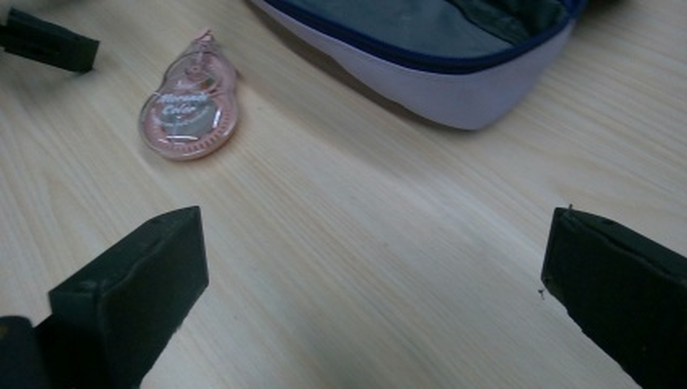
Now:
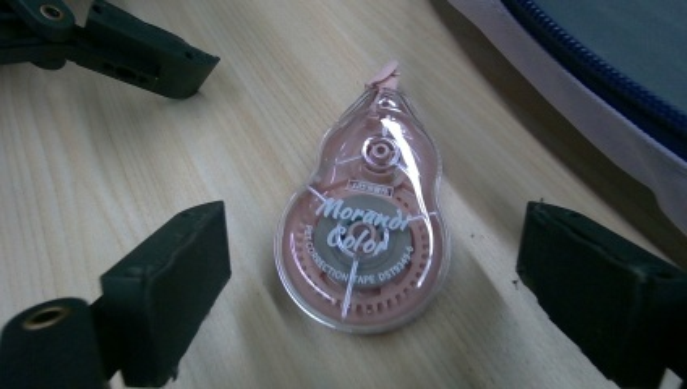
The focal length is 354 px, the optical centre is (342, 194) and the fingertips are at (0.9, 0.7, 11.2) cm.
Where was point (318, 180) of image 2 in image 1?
[161, 90]
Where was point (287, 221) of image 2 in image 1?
[142, 110]
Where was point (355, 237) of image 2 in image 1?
[178, 107]
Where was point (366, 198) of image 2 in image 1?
[187, 92]
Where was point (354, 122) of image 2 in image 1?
[181, 60]
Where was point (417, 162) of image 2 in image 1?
[219, 73]
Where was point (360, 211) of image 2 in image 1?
[181, 96]
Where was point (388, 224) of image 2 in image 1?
[197, 99]
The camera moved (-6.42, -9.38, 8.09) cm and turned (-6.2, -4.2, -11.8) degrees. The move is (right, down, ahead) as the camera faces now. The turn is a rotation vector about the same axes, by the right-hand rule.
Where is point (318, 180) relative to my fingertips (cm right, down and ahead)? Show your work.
Same point in image 1: (161, 90)
Lens distortion: small
Without the rotation = (161, 90) rotated by (6.2, 4.2, 11.8) degrees = (214, 18)
Parallax in y = 18 - 180 = -162 px
Pixels from centre = 18 - 194 = -176 px
Depth = (focal length * move down - pixels from centre * move ahead) / parallax = (354 * (-9.38) - (-176) * 8.09) / (-162) = (-3320.52 - (-1423.84)) / (-162) = -1896.68 / (-162) = 11.7 cm
Right of the camera = (x - centre x) * depth / focal length = (318 - 342) * 11.7 / 354 = -0.8 cm
Down from the camera = (y - centre y) * depth / focal length = (180 - 194) * 11.7 / 354 = -0.5 cm
From the fingertips = (right, down, depth) - fingertips = (-0.8, -0.5, 11.7) - (0.9, 0.7, 11.2) = (-1.7, -1.2, 0.5) cm
Would the fingertips close on that exact spot? maybe
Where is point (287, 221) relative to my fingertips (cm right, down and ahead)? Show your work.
Same point in image 1: (142, 110)
Lens distortion: small
Without the rotation = (142, 110) rotated by (6.2, 4.2, 11.8) degrees = (193, 35)
Parallax in y = 35 - 221 = -186 px
Pixels from centre = 35 - 194 = -159 px
Depth = (focal length * move down - pixels from centre * move ahead) / parallax = (354 * (-9.38) - (-159) * 8.09) / (-186) = (-3320.52 - (-1286.31)) / (-186) = -2034.21 / (-186) = 10.9 cm
Right of the camera = (x - centre x) * depth / focal length = (287 - 342) * 10.9 / 354 = -1.7 cm
Down from the camera = (y - centre y) * depth / focal length = (221 - 194) * 10.9 / 354 = 0.8 cm
From the fingertips = (right, down, depth) - fingertips = (-1.7, 0.8, 10.9) - (0.9, 0.7, 11.2) = (-2.6, 0.1, -0.3) cm
Would the fingertips close on that exact spot? maybe
